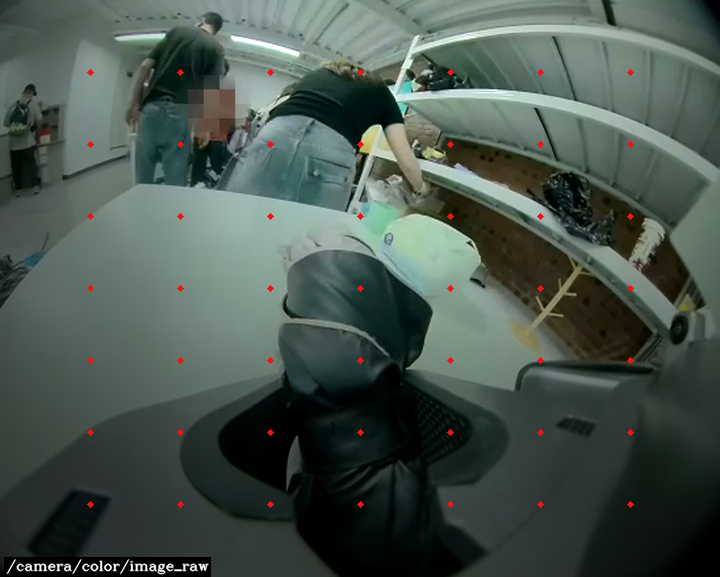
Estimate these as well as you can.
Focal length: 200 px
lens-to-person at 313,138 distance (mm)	442
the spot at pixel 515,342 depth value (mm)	270
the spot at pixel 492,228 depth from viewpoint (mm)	1203
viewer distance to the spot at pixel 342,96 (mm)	440
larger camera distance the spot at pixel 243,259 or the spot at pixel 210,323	spot at pixel 243,259
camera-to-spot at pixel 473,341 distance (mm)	230
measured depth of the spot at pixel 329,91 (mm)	423
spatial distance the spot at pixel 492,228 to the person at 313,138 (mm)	1279
